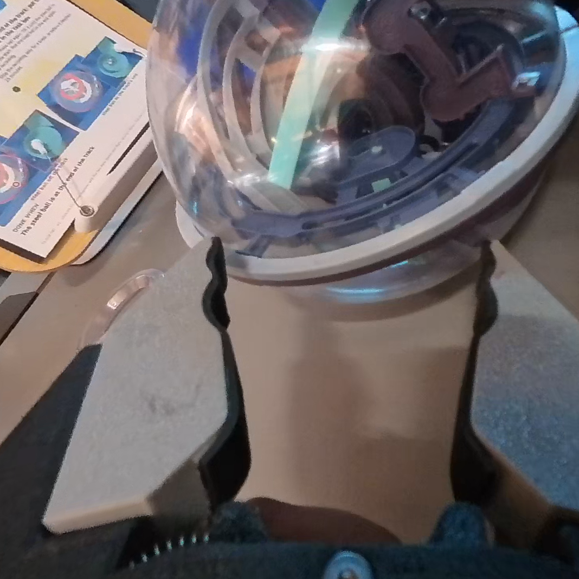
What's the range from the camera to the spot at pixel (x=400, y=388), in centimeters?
It's roughly 18.6 cm from the lens.
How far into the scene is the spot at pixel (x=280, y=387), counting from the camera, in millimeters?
232 mm from the camera.
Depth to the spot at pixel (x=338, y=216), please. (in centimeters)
Roughly 12.4 cm from the viewpoint.
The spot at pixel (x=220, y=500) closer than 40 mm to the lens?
no
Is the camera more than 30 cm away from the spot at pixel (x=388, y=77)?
no
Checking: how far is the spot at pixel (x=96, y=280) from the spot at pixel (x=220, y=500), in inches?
My estimate is 17.8 in.
